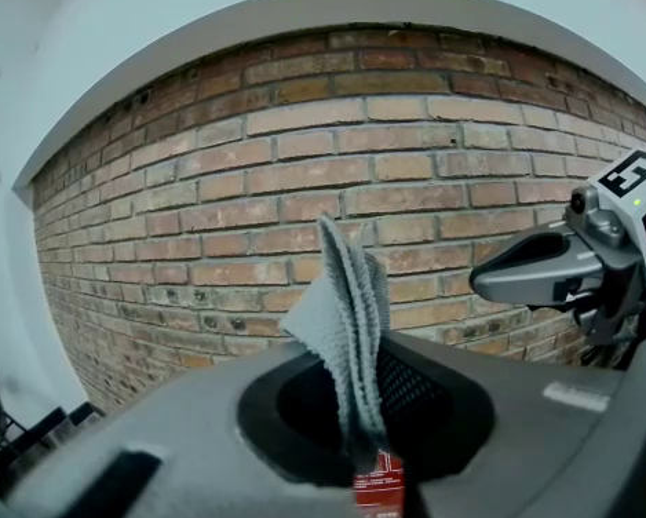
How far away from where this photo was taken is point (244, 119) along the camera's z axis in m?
0.361

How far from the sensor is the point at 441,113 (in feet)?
0.984

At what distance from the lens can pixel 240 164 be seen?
0.383m

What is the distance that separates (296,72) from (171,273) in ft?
1.754

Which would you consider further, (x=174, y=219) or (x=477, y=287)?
(x=174, y=219)

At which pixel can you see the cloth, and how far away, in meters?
(350, 320), 0.080 meters

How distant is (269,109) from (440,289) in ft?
1.643

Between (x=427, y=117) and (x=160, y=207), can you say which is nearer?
(x=427, y=117)

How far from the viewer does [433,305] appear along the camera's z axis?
1.260ft

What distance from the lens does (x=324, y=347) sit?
0.078 metres

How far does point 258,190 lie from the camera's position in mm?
387

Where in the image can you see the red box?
[379,488]

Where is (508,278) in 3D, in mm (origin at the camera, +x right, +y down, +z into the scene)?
(142, 20, 124)

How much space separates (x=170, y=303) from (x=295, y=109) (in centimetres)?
54.7

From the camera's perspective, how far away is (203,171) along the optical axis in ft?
1.306

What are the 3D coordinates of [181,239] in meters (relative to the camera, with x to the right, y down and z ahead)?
(-0.328, -0.038, 0.439)

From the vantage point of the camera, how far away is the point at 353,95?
0.320 m

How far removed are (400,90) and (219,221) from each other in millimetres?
451
